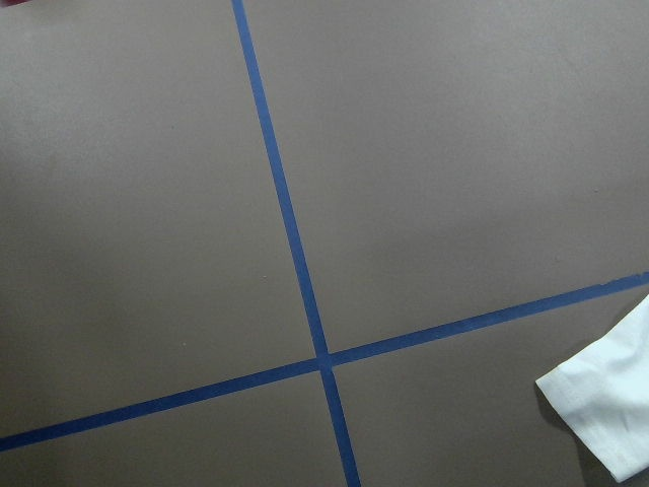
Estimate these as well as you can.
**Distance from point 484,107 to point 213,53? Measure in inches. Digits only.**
9.9

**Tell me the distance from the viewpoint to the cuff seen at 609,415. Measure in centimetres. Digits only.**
34.7

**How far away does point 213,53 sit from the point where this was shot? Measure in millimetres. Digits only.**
437

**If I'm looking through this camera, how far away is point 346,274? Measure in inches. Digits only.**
15.3

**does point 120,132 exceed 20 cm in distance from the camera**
Yep.

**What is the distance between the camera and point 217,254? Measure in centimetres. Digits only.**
39.5

